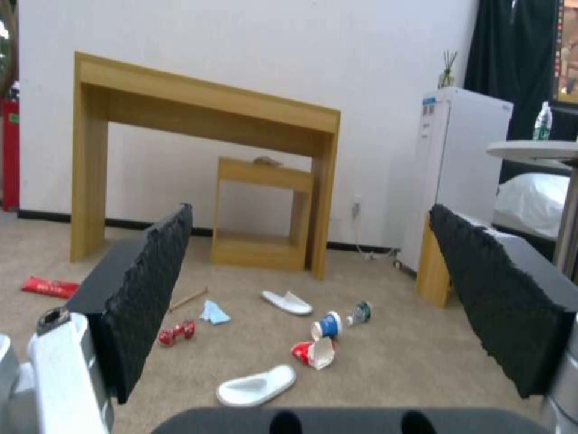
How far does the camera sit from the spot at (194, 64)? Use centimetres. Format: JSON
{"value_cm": 203.4}

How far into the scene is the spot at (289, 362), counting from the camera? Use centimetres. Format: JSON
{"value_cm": 102.5}

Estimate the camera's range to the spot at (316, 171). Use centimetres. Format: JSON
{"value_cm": 189.3}

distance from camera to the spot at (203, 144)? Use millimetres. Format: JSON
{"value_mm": 2126}

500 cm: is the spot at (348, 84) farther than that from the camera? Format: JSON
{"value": false}

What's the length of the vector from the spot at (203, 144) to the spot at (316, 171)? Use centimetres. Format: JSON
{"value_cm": 85.9}

